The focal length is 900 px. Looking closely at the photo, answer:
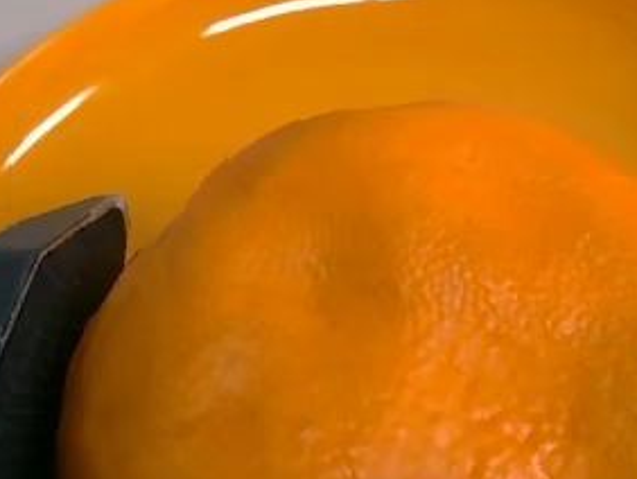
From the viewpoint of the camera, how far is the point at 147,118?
0.568 ft

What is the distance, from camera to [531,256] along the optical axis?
7.3 cm

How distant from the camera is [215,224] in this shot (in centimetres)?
7.6

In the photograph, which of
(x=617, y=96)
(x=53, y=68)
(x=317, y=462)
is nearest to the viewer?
(x=317, y=462)

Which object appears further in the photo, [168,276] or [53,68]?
[53,68]

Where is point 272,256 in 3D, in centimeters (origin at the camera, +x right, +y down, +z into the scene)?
(-0.4, 0.1, 7.3)

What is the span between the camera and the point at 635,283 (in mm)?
73

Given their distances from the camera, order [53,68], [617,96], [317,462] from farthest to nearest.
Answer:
[617,96] > [53,68] > [317,462]

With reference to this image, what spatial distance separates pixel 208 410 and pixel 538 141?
1.53 inches

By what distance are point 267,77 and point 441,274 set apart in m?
0.120

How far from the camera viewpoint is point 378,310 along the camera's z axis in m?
0.069

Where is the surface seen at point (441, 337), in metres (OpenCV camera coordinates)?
(0.009, 0.007, 0.068)

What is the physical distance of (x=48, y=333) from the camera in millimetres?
76

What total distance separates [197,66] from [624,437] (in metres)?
0.131

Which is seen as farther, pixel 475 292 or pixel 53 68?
pixel 53 68

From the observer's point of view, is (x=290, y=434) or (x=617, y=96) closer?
(x=290, y=434)

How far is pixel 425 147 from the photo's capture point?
7.8 cm

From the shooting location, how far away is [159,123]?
0.569ft

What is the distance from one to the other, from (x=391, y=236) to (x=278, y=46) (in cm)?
12.2

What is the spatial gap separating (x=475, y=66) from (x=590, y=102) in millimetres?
26

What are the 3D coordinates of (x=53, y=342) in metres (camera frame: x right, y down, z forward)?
(-0.023, 0.009, 0.076)

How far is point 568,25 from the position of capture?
197 mm
